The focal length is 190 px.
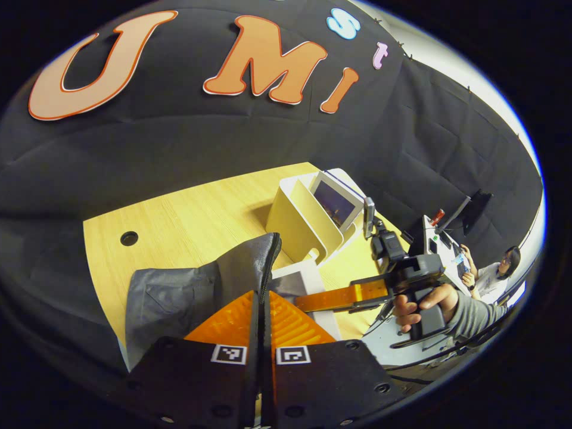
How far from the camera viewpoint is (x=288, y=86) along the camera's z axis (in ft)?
1.62

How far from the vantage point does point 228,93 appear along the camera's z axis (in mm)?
403

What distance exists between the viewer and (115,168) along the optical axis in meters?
0.35

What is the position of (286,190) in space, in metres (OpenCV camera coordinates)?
(0.002, -0.084, 0.580)

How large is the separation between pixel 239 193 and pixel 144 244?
40.8 cm

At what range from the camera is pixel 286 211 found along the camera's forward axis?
526 millimetres

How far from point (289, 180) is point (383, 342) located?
170.1 centimetres

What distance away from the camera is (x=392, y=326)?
4.154 ft

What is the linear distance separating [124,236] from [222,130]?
479 millimetres

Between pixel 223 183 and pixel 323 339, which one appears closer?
pixel 323 339

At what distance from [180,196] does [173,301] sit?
0.42 metres

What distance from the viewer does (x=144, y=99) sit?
0.26 meters

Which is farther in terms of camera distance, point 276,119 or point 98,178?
point 276,119

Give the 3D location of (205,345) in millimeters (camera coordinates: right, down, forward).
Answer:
(-33, 66, 59)

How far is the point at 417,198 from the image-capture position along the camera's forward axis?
1118 millimetres

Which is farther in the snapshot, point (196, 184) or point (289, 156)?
point (289, 156)

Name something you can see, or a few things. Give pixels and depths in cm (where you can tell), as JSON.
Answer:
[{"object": "table", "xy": [187, 223], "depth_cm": 52.9}, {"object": "seated person", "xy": [497, 271]}]

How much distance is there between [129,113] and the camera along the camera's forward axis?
26.3 cm
